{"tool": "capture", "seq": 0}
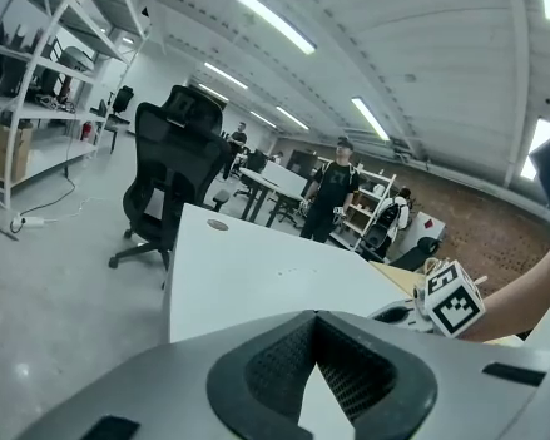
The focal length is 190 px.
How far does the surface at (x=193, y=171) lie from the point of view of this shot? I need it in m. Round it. Its depth is about 0.9 m.
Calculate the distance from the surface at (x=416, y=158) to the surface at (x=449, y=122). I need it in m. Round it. They're about 1.5 m apart.
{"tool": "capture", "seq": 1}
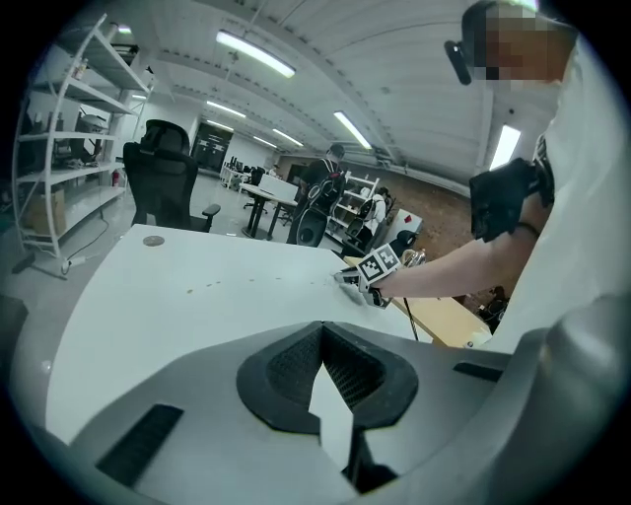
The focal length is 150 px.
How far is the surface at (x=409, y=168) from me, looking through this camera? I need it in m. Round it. 3.1 m from the camera.
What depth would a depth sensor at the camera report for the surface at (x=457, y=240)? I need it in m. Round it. It's about 2.5 m away.
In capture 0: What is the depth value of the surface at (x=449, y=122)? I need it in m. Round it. Somewhere near 1.9 m.
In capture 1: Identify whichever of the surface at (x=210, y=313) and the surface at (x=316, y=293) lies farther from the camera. That's the surface at (x=316, y=293).
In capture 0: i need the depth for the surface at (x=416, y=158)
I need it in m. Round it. Its depth is about 3.3 m.
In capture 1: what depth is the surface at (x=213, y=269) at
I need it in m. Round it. I'd estimate 0.3 m.
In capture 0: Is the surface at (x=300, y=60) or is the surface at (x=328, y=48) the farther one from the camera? It would be the surface at (x=300, y=60).
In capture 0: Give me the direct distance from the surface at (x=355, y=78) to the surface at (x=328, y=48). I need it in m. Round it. It comes to 0.7 m.
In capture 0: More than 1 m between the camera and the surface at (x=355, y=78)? Yes.
